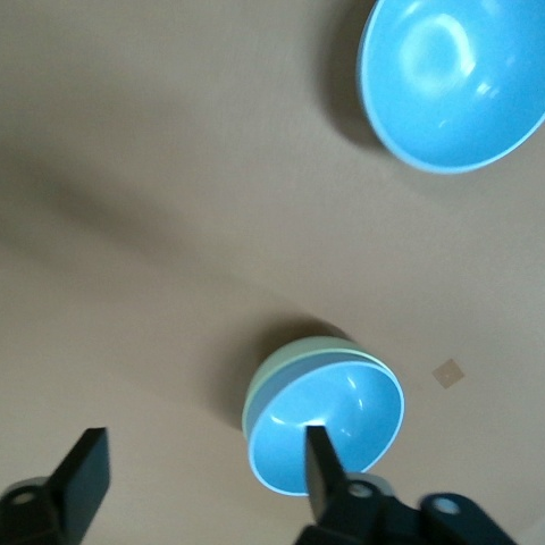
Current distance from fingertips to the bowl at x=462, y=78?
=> 29.2 cm
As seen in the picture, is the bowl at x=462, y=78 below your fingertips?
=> no
